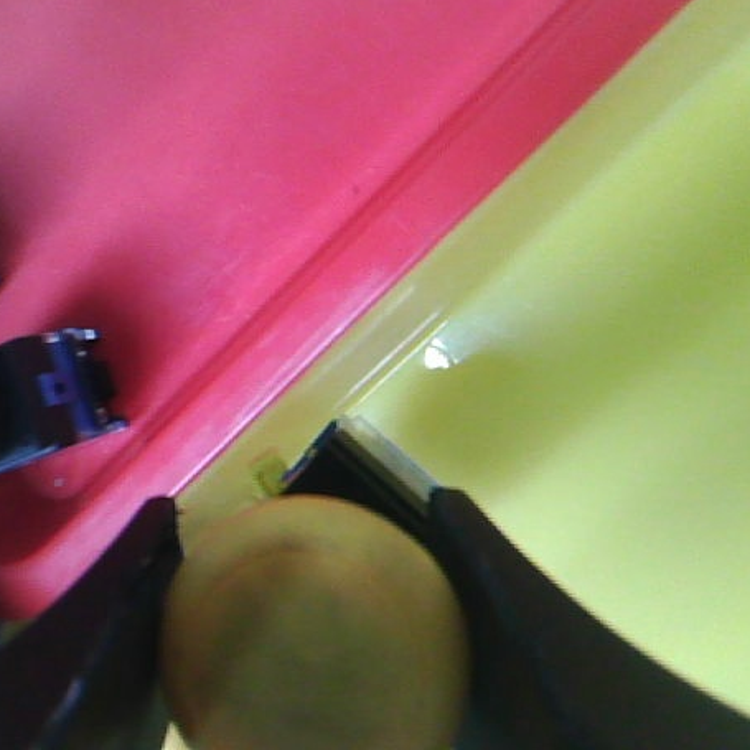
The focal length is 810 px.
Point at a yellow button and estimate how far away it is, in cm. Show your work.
Location: (314, 627)
Opposite edges: (165, 623), (464, 623)
Apparent size = 464 - 165 = 299 px
True size ~ 3.4 cm
Distance from the camera = focal length * true size / apparent size = 810 * 3.4 / 299 = 9.2 cm
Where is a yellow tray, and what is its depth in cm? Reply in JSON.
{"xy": [635, 373], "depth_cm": 19.1}
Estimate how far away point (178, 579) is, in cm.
9.7
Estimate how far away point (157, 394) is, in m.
0.22
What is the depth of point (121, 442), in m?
0.23
